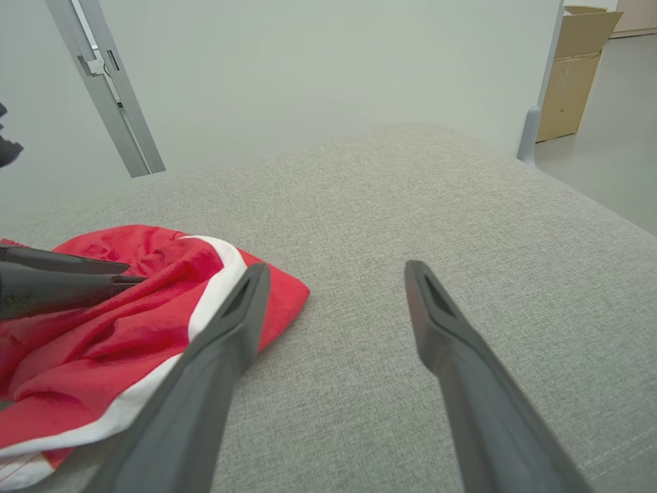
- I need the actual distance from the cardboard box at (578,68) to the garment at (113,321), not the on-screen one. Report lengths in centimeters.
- approx. 163.5 centimeters
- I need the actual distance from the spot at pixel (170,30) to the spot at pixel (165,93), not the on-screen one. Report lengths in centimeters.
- approx. 11.4 centimeters
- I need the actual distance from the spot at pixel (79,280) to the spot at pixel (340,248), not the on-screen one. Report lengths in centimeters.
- approx. 17.8 centimeters
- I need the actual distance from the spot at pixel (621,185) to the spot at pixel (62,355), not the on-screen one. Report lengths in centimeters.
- approx. 141.6 centimeters
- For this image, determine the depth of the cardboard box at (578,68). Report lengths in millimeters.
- approx. 1226 millimeters
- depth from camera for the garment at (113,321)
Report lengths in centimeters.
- approx. 18.0 centimeters
